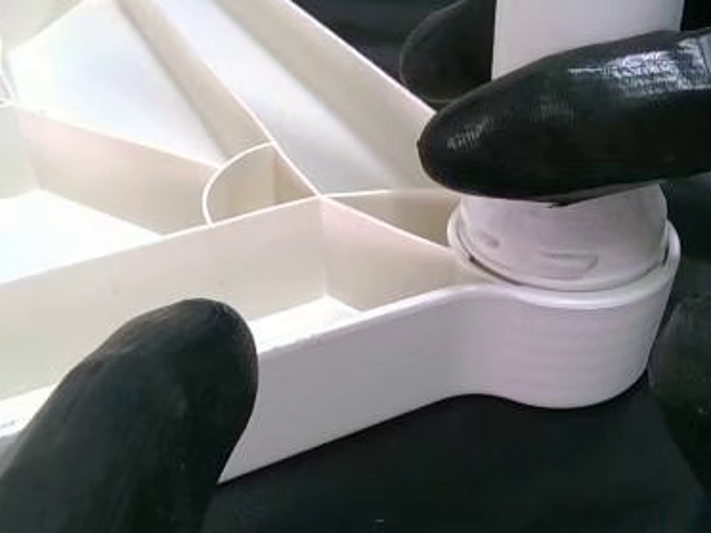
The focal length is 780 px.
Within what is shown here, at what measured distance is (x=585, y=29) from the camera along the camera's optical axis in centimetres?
13.7

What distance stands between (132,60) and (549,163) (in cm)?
25.0

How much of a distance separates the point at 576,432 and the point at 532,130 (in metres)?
0.082

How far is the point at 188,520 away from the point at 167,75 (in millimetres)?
261

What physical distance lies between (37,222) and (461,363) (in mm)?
129

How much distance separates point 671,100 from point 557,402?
8.2 cm

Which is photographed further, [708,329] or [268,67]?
[268,67]

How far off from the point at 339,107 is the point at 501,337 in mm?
125

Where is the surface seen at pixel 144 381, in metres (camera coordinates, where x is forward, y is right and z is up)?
(0.073, -0.020, -0.011)

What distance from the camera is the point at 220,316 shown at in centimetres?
9.6

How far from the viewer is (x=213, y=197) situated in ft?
0.654

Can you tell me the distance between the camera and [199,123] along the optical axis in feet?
0.893

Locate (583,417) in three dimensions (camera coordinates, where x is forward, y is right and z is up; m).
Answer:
(0.178, 0.053, -0.035)

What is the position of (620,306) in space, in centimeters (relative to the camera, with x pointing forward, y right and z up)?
(16.6, 5.7, -0.9)

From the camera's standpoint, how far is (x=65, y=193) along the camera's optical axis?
234mm

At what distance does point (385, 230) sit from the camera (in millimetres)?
186

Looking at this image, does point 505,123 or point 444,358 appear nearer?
point 505,123

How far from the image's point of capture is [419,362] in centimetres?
17.0

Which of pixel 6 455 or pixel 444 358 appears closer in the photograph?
pixel 6 455

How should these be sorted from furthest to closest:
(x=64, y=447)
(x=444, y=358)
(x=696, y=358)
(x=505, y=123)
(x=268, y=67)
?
1. (x=268, y=67)
2. (x=444, y=358)
3. (x=505, y=123)
4. (x=696, y=358)
5. (x=64, y=447)

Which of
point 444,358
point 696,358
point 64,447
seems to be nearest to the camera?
point 64,447

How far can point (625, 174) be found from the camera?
0.409 feet

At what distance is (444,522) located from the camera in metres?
0.160
